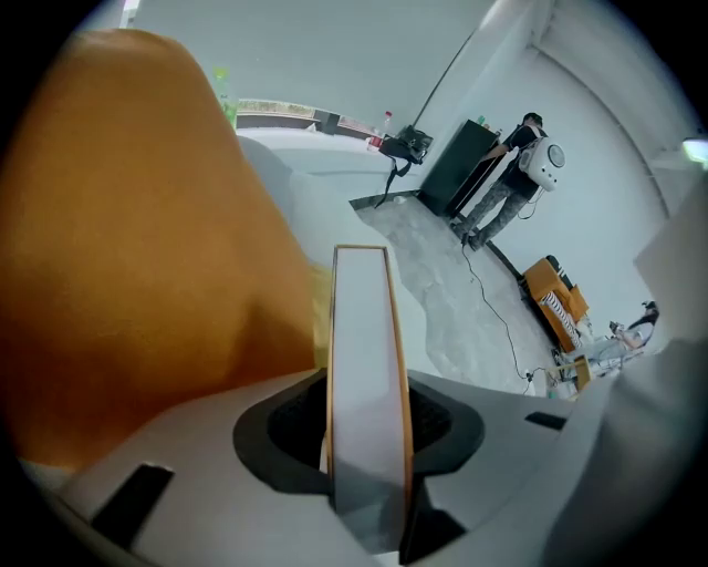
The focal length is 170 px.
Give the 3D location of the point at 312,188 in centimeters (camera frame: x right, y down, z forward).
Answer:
(-11.3, -25.3, 39.2)

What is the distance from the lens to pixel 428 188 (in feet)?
5.224

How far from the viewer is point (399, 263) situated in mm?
892

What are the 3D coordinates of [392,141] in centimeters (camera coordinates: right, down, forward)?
(22.8, -91.0, 84.4)

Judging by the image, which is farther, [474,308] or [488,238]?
[488,238]

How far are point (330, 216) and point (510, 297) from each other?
6.348 feet

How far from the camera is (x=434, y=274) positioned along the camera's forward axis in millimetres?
967

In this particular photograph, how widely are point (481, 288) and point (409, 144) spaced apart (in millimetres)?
1221

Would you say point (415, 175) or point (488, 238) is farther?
point (488, 238)

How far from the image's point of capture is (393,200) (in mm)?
1352

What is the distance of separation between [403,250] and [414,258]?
0.083 meters

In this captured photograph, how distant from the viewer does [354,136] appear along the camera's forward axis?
81.6cm

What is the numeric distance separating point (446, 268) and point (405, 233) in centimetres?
37.7

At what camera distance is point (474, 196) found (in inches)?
70.33

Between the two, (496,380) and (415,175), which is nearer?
(496,380)

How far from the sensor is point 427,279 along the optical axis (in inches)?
35.65

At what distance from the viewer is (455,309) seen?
85.8 centimetres
